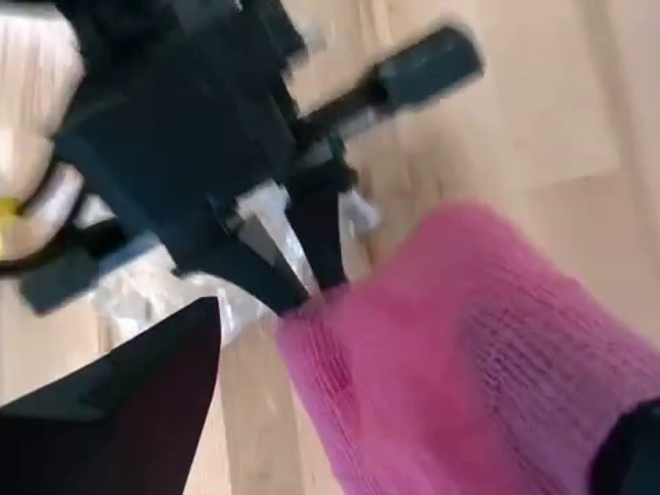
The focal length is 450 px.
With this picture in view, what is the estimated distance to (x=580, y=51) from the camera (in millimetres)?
213

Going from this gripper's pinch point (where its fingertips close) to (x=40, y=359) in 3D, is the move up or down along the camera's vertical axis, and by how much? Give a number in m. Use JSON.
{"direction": "down", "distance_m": 0.059}

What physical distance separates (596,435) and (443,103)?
0.191m

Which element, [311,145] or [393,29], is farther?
[393,29]

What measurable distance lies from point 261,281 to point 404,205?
0.320 feet

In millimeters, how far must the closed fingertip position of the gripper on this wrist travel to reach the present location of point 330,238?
62

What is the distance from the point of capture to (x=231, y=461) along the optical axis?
231 mm

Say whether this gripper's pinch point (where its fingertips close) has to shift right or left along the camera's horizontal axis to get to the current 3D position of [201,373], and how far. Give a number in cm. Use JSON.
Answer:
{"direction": "left", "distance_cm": 3.1}

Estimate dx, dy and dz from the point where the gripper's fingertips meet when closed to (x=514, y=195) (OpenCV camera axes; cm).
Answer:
(8.2, -4.2, 10.4)

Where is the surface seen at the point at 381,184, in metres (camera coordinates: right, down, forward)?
(0.027, -0.033, 0.235)

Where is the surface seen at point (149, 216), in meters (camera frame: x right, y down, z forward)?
(-0.052, -0.009, 0.125)

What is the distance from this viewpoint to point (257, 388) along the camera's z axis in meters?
0.235

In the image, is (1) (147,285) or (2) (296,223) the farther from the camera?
(1) (147,285)

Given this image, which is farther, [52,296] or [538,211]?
[538,211]

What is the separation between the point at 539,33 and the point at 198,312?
21.6cm

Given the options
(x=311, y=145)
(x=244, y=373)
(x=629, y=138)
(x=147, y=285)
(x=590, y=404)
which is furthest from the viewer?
(x=147, y=285)

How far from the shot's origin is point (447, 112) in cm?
22.9

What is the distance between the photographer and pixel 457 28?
0.139 metres

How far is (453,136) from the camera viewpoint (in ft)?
0.742

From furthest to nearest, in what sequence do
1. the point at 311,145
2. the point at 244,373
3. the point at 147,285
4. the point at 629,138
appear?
the point at 147,285 > the point at 244,373 > the point at 629,138 > the point at 311,145

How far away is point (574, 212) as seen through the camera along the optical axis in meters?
0.205

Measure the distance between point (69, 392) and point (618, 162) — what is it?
22.5 centimetres

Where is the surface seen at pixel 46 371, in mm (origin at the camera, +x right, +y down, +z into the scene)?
(-193, 85, 291)

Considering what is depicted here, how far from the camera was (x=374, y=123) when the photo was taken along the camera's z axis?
0.153 m

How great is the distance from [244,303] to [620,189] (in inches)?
7.51

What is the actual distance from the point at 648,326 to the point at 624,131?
8.6cm

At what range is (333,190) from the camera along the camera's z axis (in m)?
0.162
